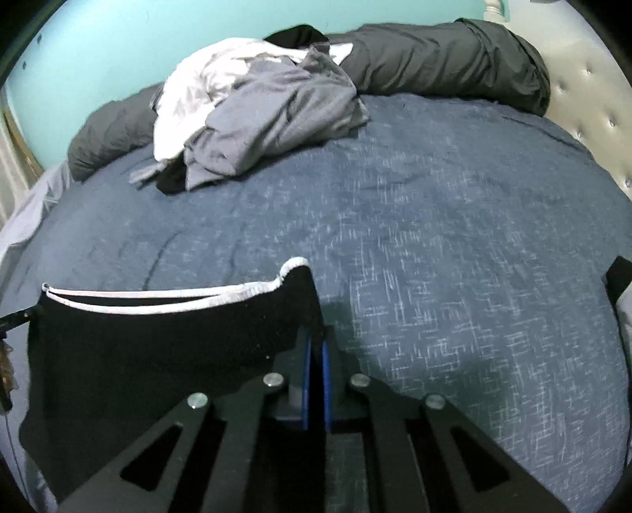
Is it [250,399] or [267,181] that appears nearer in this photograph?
[250,399]

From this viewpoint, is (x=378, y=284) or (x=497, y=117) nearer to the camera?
(x=378, y=284)

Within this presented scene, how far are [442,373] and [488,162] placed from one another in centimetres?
31.8

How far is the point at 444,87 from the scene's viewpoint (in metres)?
0.419

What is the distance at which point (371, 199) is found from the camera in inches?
10.14

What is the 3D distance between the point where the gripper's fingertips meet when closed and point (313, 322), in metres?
0.010

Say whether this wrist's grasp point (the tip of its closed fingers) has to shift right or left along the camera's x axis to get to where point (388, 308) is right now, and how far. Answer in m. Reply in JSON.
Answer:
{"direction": "right", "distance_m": 0.054}

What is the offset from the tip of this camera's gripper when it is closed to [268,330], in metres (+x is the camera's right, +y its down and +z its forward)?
(-0.028, -0.004, 0.004)

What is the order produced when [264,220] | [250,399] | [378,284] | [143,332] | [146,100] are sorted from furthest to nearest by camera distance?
[146,100] → [264,220] → [378,284] → [143,332] → [250,399]

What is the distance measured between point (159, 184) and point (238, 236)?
0.243 m

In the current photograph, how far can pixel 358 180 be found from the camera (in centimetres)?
28.2

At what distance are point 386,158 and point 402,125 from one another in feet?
0.468

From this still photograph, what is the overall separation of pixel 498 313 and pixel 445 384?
3.03 inches

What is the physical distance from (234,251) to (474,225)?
0.252 m

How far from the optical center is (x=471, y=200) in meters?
0.234

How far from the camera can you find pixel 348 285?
0.198m

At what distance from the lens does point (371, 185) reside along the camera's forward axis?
272mm

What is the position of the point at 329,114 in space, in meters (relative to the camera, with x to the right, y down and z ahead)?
(0.020, -0.245, 0.321)

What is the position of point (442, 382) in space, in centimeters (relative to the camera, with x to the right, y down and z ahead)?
(8.7, 7.6, 13.9)

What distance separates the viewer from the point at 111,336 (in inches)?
5.13

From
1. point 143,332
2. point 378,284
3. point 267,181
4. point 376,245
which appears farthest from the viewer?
point 267,181

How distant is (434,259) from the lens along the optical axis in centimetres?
19.8

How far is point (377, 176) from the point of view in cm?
28.2

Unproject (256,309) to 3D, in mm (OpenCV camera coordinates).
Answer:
(-34, 21, 132)

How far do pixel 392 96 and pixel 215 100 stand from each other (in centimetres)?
43.0

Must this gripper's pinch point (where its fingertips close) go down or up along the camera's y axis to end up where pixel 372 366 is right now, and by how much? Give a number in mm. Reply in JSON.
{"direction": "down", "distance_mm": 29}

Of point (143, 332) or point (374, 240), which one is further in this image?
point (374, 240)
